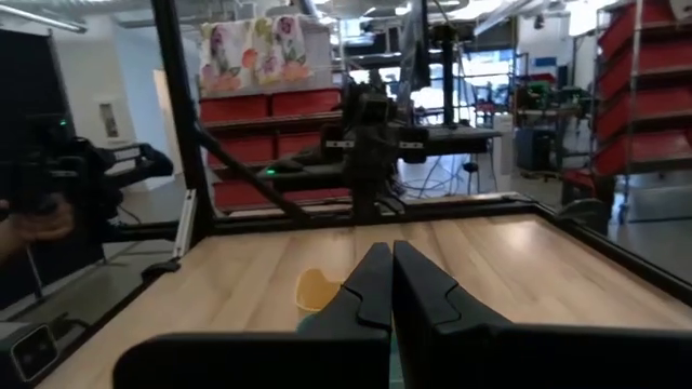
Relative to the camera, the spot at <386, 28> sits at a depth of 4.7 m.
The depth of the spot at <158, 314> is 0.5 m.
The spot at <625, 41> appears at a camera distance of 2.7 m.
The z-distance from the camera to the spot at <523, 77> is 4.7 m.
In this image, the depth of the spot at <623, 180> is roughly 2.9 m.
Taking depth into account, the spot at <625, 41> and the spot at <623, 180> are 1.1 m apart.
